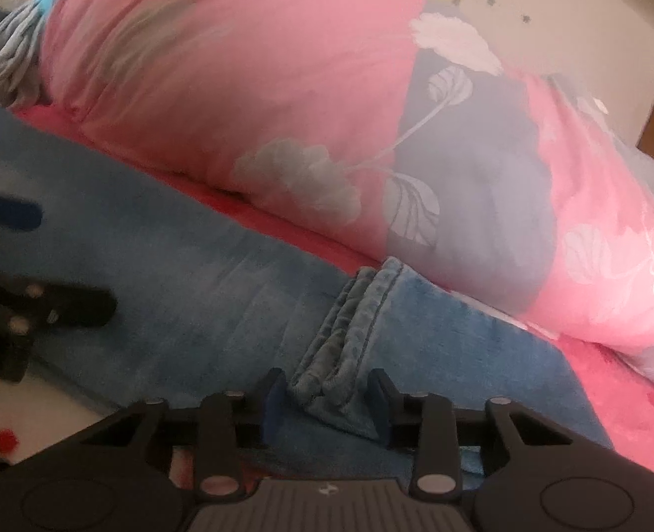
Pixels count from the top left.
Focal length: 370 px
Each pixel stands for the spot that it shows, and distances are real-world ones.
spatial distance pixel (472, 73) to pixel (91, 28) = 0.392 metres
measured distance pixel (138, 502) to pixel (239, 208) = 0.296 metres
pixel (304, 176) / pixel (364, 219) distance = 0.057 metres
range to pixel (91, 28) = 0.277 metres
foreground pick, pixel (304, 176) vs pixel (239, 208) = pixel (304, 176)
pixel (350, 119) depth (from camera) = 0.260 metres
